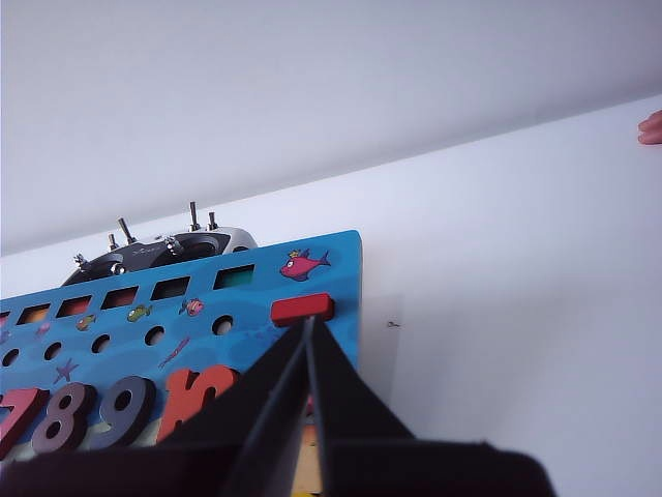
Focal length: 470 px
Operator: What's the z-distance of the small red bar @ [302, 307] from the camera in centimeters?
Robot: Approx. 24.5 centimeters
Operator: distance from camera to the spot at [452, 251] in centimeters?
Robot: Approx. 36.0 centimeters
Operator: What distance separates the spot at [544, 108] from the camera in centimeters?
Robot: Approx. 52.7 centimeters
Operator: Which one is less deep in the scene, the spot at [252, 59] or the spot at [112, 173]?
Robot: The spot at [252, 59]
